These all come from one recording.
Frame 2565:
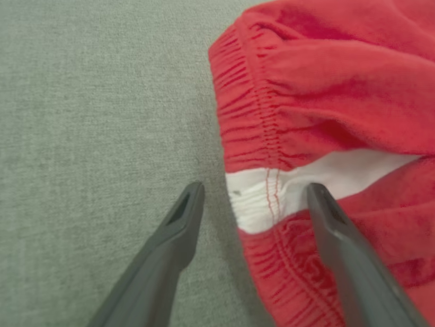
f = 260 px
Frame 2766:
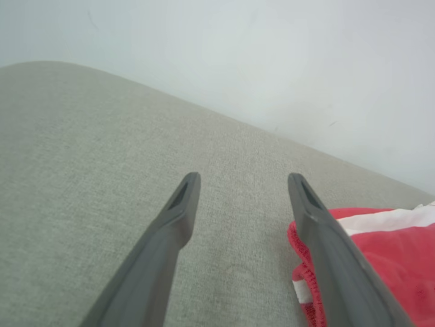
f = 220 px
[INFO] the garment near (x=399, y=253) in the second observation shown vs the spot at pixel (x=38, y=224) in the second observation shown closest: The spot at pixel (x=38, y=224) in the second observation shown
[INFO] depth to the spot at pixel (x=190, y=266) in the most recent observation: 15.7 cm
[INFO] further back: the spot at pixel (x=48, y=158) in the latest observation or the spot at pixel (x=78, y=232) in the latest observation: The spot at pixel (x=48, y=158) in the latest observation
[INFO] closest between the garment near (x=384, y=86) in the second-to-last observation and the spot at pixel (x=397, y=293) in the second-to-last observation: The spot at pixel (x=397, y=293) in the second-to-last observation
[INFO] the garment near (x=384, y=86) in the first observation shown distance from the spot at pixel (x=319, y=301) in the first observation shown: 8.0 cm
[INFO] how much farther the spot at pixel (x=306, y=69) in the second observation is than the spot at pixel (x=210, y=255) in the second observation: 29.5 cm
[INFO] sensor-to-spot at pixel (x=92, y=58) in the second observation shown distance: 52.0 cm
